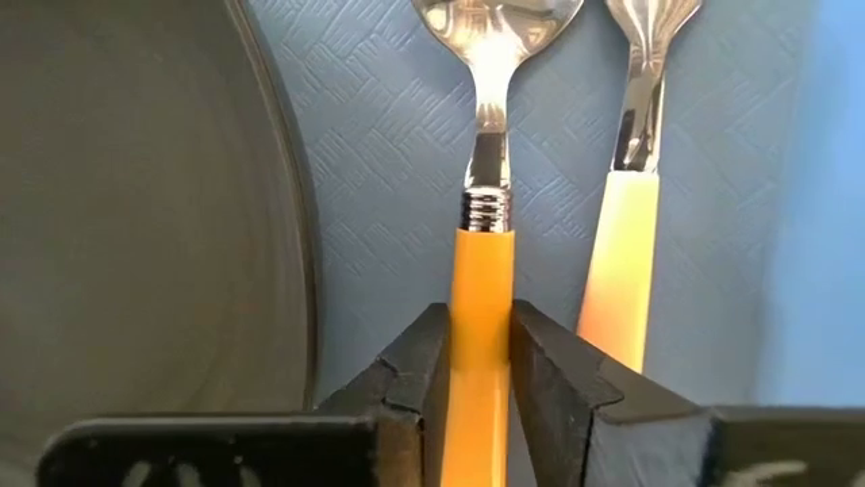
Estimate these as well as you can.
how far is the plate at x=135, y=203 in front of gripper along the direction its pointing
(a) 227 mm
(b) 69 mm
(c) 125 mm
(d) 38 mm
d
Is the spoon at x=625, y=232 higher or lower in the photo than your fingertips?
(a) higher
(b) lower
a
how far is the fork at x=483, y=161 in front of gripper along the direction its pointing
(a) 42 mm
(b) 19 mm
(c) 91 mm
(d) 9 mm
d
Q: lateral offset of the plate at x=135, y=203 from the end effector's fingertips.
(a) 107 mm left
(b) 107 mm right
a
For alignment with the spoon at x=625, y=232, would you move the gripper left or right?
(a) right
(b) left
a
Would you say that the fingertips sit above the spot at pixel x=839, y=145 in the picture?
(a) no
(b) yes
a
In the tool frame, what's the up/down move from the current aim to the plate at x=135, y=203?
19 mm up
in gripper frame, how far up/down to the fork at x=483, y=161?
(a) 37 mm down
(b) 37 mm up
b
